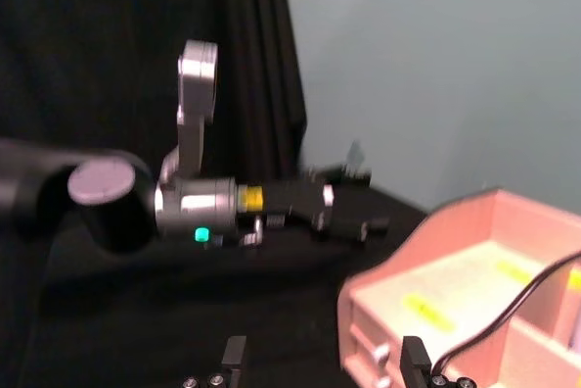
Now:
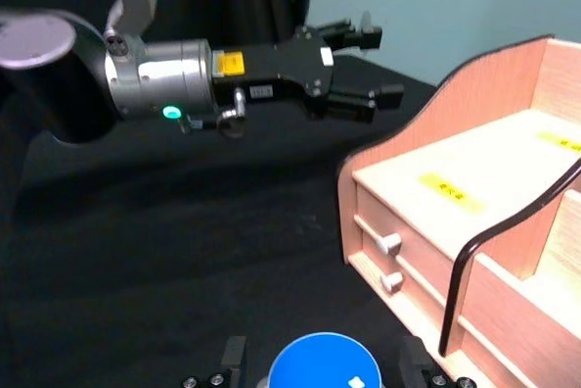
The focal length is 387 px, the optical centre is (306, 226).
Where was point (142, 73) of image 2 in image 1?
[183, 205]
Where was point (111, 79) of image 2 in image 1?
[157, 209]
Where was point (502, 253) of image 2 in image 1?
[467, 367]
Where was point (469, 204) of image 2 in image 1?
[443, 323]
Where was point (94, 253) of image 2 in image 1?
[114, 350]
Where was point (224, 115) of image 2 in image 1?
[245, 238]
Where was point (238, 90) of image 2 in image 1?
[257, 218]
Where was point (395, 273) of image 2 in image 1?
[384, 379]
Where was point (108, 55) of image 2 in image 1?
[158, 189]
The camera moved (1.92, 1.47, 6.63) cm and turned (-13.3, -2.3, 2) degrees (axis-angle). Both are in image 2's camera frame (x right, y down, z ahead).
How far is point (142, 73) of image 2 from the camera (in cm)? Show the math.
In image 1: (183, 205)
Lens distortion: small
With the camera's turn undone = (183, 205) rotated by (13.3, 2.3, -2) degrees = (193, 117)
Shift in x = 193 − 142 = 51 px
Pixels from centre = 193 − 306 = -113 px
Depth = (focal length × move right − pixels from centre × move ahead) / shift = (387 × 1.92 − (-113) × 6.63) / 51 = (743.04 − (-749.19)) / 51 = 1492.23 / 51 = 29.3 cm
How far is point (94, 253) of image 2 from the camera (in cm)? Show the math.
In image 1: (114, 350)
Lens distortion: small
With the camera's turn undone = (114, 350) rotated by (13.3, 2.3, -2) degrees = (144, 261)
Shift in x = 144 − 94 = 50 px
Pixels from centre = 144 − 306 = -162 px
Depth = (focal length × move right − pixels from centre × move ahead) / shift = (387 × 1.92 − (-162) × 6.63) / 50 = (743.04 − (-1074.06)) / 50 = 1817.1 / 50 = 36.3 cm
